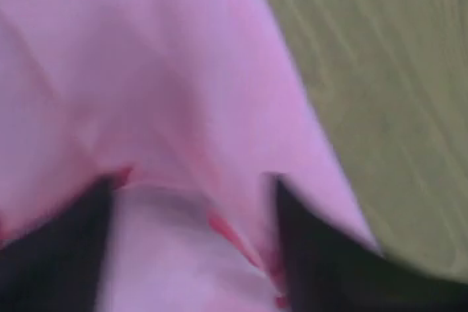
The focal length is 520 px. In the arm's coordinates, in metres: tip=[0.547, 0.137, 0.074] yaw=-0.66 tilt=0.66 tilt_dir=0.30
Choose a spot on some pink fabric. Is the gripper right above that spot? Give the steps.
Pink fabric: pixel (25, 9)
Spot straight below the gripper: (141, 129)
Offset right in the picture: about -0.034 m
Offset up in the picture: about 0.046 m
Picture right, in the arm's axes = (cos(yaw), sin(yaw)) = (cos(-0.66), sin(-0.66)) = (0.790, -0.613)
Picture up, in the arm's axes = (-sin(yaw), cos(yaw)) = (0.613, 0.790)
Move = offset right * picture right + offset up * picture up = -0.034 * (0.790, -0.613) + 0.046 * (0.613, 0.790) = (0.001, 0.057) m
Target = tip + move = (0.547, 0.137) + (0.001, 0.057) = (0.548, 0.194) m
Distance to move = sqrt(0.001^2 + 0.057^2) = 0.057 m
Lined up (within 0.02 m)? 0.057 >= 0.02, so no
